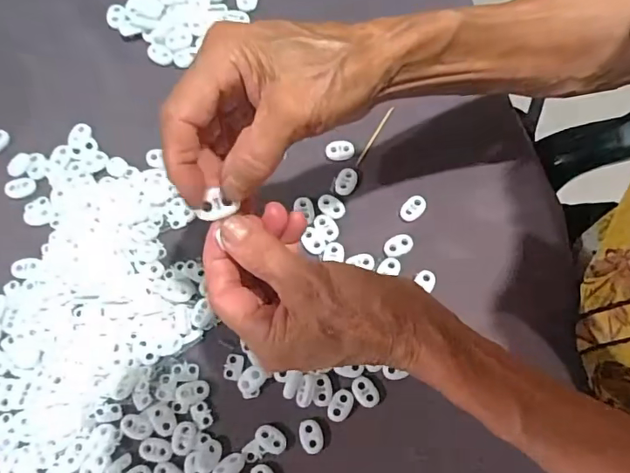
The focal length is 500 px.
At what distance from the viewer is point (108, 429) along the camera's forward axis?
340 millimetres

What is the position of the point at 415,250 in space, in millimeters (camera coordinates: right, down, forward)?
(77, 11, 374)

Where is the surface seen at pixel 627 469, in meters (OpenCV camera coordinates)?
(0.157, 0.116, 0.227)

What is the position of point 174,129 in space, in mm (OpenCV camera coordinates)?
(-60, -45, 229)

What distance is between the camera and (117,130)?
0.42m

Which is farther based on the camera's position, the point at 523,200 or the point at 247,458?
the point at 523,200

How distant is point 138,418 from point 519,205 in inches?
12.71

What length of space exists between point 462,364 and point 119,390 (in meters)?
0.24

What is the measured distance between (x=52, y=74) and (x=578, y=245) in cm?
46.2

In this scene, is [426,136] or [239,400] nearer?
[239,400]

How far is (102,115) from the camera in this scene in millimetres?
428

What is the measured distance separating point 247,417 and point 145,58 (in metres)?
0.31

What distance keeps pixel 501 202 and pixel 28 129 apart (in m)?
0.38

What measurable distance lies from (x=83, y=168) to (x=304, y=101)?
9.90 inches

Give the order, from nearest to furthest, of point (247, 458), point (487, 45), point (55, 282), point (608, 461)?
point (608, 461) < point (487, 45) < point (247, 458) < point (55, 282)

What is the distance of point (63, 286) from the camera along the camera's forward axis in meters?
0.37

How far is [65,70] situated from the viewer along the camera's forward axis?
0.45 m

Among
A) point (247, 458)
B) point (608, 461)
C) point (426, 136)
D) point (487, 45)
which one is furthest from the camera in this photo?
point (426, 136)

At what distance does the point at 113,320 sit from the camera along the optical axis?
1.185 feet

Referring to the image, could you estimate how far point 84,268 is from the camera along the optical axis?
37.4cm

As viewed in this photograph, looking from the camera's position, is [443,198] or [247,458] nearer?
[247,458]

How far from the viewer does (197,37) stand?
44.5cm

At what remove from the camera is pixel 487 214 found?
1.262ft
